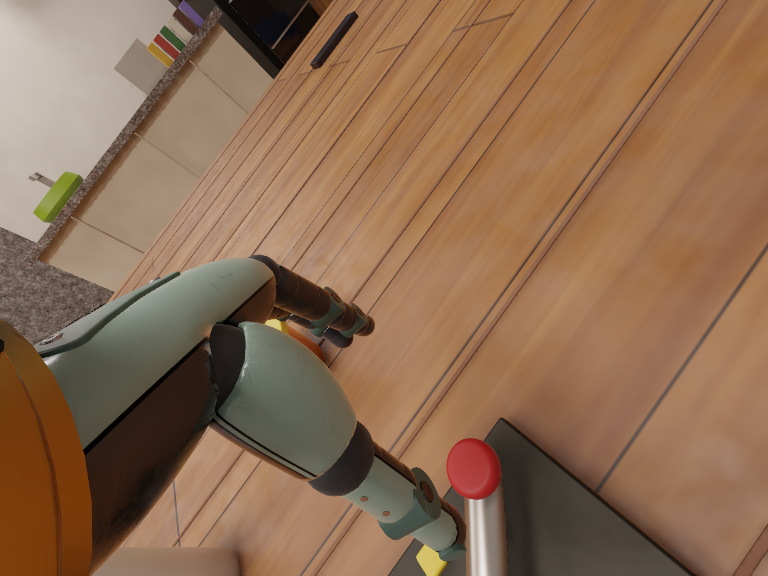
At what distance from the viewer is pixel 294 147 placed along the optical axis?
2.612ft

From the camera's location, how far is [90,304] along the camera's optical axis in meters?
4.083

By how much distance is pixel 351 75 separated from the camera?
2.574 ft

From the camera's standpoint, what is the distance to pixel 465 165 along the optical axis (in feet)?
1.271

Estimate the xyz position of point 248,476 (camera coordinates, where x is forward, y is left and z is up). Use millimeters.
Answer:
(369, 140, -195)

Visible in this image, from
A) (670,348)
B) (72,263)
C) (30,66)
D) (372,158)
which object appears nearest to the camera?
(670,348)

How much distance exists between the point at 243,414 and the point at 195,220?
3.767 ft

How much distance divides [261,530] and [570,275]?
0.342 m

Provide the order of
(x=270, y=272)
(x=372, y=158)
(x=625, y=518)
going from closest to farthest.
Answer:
(x=270, y=272)
(x=625, y=518)
(x=372, y=158)

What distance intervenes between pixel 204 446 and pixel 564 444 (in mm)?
423

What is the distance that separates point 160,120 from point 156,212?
2.452 feet

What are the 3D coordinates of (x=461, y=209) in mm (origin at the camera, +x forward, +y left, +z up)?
(358, -78, 79)

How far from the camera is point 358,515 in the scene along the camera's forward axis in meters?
0.268

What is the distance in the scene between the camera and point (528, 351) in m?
0.247

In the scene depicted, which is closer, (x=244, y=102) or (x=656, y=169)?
(x=656, y=169)

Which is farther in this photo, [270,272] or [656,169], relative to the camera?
[656,169]

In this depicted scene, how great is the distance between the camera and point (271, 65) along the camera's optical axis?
11.510 feet

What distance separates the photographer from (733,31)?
26.5 centimetres

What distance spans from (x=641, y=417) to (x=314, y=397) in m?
0.197

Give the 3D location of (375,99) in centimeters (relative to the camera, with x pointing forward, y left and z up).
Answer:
(63.4, 1.5, 33.6)

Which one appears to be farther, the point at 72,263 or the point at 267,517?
the point at 72,263

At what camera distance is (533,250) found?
11.15 inches

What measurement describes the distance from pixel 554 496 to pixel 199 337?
0.202 m
